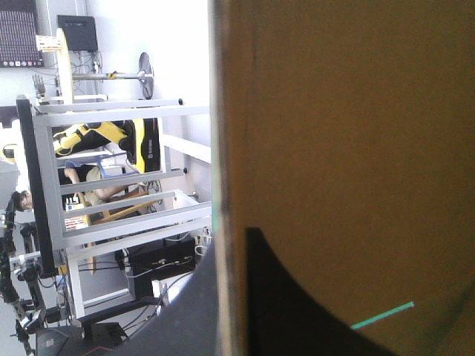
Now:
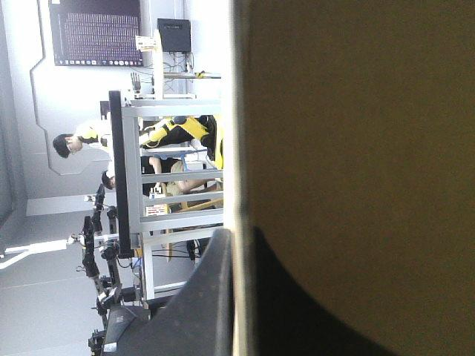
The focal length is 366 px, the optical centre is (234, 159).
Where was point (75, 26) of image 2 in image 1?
out of view
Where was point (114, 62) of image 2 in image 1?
[9, 63]
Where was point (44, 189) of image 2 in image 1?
out of view
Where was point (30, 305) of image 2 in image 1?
out of view
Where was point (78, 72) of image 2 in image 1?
out of view
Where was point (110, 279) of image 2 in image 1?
[32, 302]
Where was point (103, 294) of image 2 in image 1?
[26, 319]
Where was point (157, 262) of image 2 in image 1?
[83, 275]
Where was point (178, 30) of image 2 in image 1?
[82, 28]
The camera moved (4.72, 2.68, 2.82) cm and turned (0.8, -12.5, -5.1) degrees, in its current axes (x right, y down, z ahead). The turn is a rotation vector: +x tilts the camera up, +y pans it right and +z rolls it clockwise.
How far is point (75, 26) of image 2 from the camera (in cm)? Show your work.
In image 1: out of view, so can't triangulate
Depth: about 508.4 cm
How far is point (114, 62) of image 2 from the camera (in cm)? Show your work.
In image 1: (9, 63)
Lens distortion: small
Corrected for the turn = (9, 63) rotated by (-0.8, 12.5, 5.1) degrees = (116, 63)
Shift in x = 116 - 114 = 2 px, too small to triangulate
Depth: about 534.0 cm
